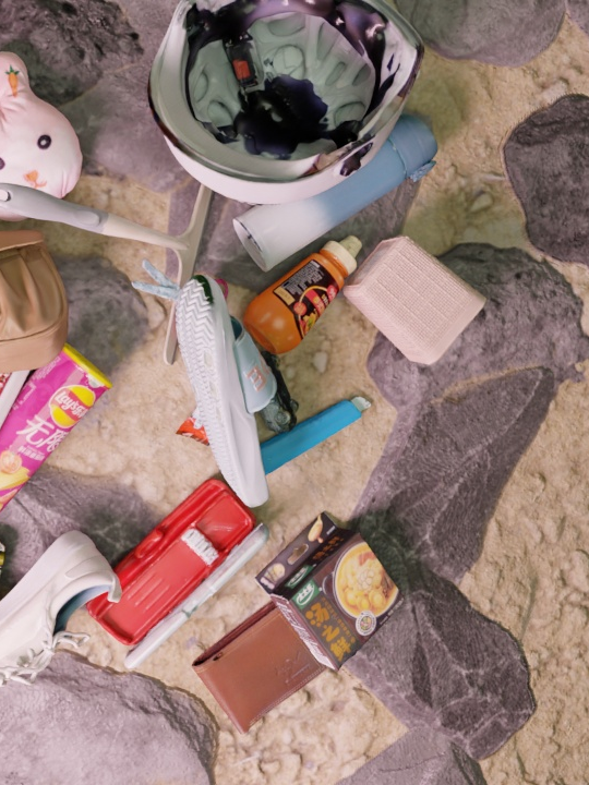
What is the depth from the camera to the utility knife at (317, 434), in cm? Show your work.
Edge pixels: (262, 461), (366, 398)
True size parallel to the image plane ~ 13.2 cm
Size in the image = sqrt((366 - 262)**2 + (461 - 398)**2) = 122 px
Focal length ~ 1000 px
Depth = focal length * true size / size in the image = 1000 * 13.2 / 122 = 108.2 cm
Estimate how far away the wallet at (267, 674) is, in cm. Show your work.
Edge pixels: (215, 700), (298, 635)
True size parallel to the image plane ~ 11.7 cm
Size in the image = sqrt((298 - 215)**2 + (700 - 635)**2) = 105 px
Depth = focal length * true size / size in the image = 1000 * 11.7 / 105 = 111.4 cm
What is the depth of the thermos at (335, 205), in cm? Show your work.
Edge pixels: (244, 249), (433, 133)
True size parallel to the image plane ~ 22.7 cm
Size in the image = sqrt((433 - 244)**2 + (249 - 133)**2) = 222 px
Depth = focal length * true size / size in the image = 1000 * 22.7 / 222 = 102.3 cm
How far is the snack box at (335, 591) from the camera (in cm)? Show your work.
Edge pixels: (288, 544), (372, 636)
True size parallel to the image plane ~ 13.5 cm
Size in the image = sqrt((372 - 288)**2 + (636 - 544)**2) = 125 px
Depth = focal length * true size / size in the image = 1000 * 13.5 / 125 = 108.0 cm
